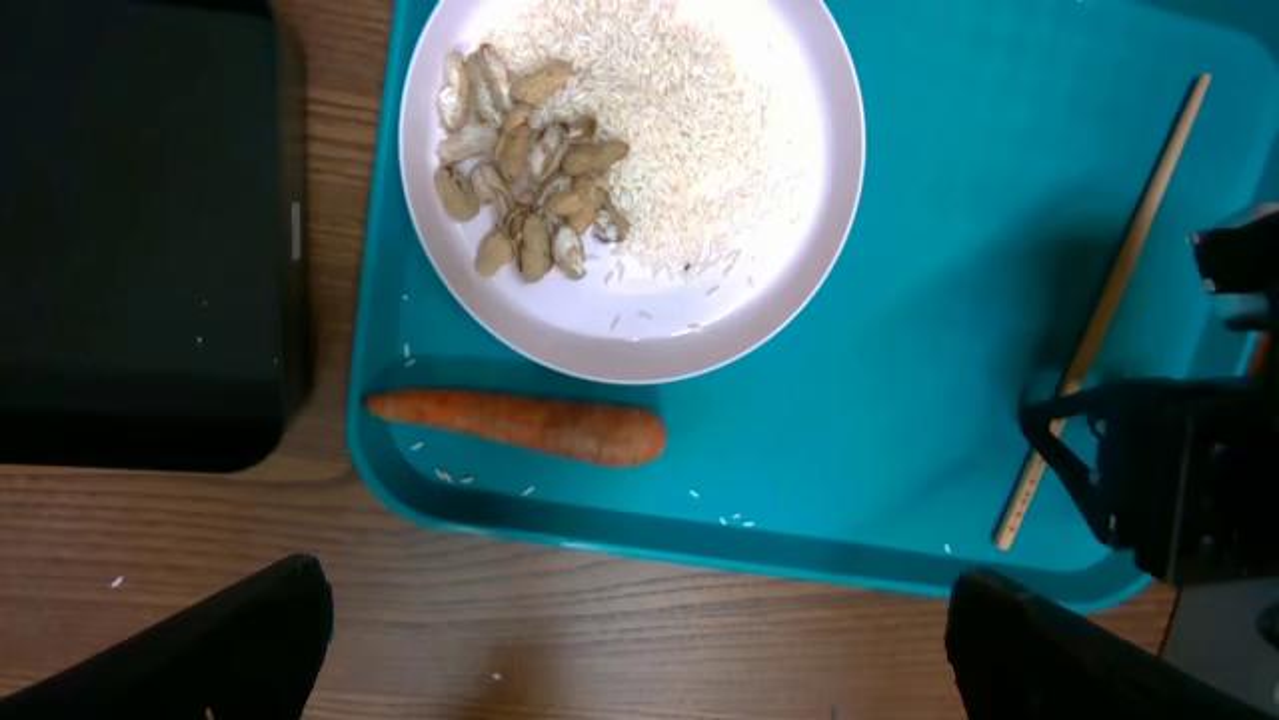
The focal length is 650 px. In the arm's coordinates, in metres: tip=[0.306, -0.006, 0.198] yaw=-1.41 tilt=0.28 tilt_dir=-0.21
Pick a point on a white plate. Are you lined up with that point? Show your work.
White plate: at (636, 331)
Spot straight below the gripper: (593, 355)
Offset right in the image ≈ 0.019 m
Offset up in the image ≈ 0.009 m
Image right, in the arm's axes = (cos(yaw), sin(yaw)) = (cos(-1.41), sin(-1.41)) = (0.160, -0.987)
Image up, in the arm's axes = (-sin(yaw), cos(yaw)) = (0.987, 0.160)
Move = offset right * image right + offset up * image up = 0.019 * (0.160, -0.987) + 0.009 * (0.987, 0.160) = (0.012, -0.017) m
New position = tip + move = (0.306, -0.006) + (0.012, -0.017) = (0.318, -0.023) m
Distance to move = sqrt(0.012^2 + (-0.017)^2) = 0.021 m
Lined up (within 0.02 m)? 0.021 >= 0.02, so no
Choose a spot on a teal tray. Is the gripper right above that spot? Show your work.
Teal tray: at (850, 447)
Spot straight below the gripper: (593, 355)
Offset right in the image ≈ 0.125 m
Offset up in the image ≈ -0.049 m
Image right, in the arm's axes = (cos(yaw), sin(yaw)) = (cos(-1.41), sin(-1.41)) = (0.160, -0.987)
Image up, in the arm's axes = (-sin(yaw), cos(yaw)) = (0.987, 0.160)
Move = offset right * image right + offset up * image up = 0.125 * (0.160, -0.987) + (-0.049) * (0.987, 0.160) = (-0.028, -0.131) m
New position = tip + move = (0.306, -0.006) + (-0.028, -0.131) = (0.278, -0.137) m
Distance to move = sqrt((-0.028)^2 + (-0.131)^2) = 0.134 m
Lined up (within 0.02 m)? 0.134 >= 0.02, so no
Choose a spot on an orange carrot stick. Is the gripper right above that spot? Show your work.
Orange carrot stick: at (584, 431)
Spot straight below the gripper: (593, 355)
Offset right in the image ≈ -0.005 m
Offset up in the image ≈ -0.030 m
Image right, in the arm's axes = (cos(yaw), sin(yaw)) = (cos(-1.41), sin(-1.41)) = (0.160, -0.987)
Image up, in the arm's axes = (-sin(yaw), cos(yaw)) = (0.987, 0.160)
Move = offset right * image right + offset up * image up = -0.005 * (0.160, -0.987) + (-0.030) * (0.987, 0.160) = (-0.030, 0.000) m
New position = tip + move = (0.306, -0.006) + (-0.030, 0.000) = (0.276, -0.006) m
Distance to move = sqrt((-0.030)^2 + 0.000^2) = 0.030 m
Lined up (within 0.02 m)? 0.030 >= 0.02, so no
